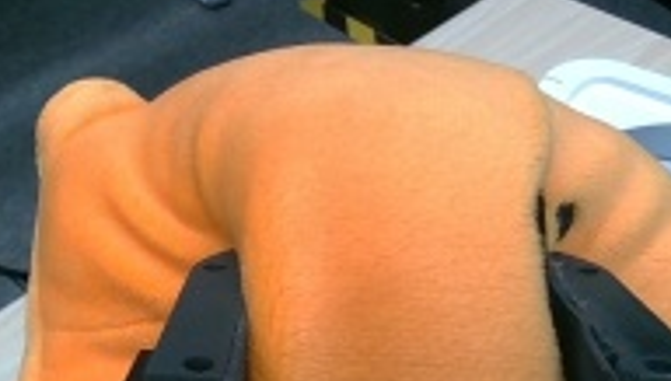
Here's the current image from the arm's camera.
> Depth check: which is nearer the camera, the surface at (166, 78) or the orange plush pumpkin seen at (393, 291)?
orange plush pumpkin seen at (393, 291)
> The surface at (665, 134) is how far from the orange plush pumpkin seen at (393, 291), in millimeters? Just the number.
350
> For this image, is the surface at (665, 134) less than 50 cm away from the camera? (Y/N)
Y.
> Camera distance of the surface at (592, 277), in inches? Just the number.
3.7
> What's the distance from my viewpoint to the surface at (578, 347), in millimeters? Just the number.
83
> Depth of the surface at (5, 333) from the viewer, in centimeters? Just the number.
39.3
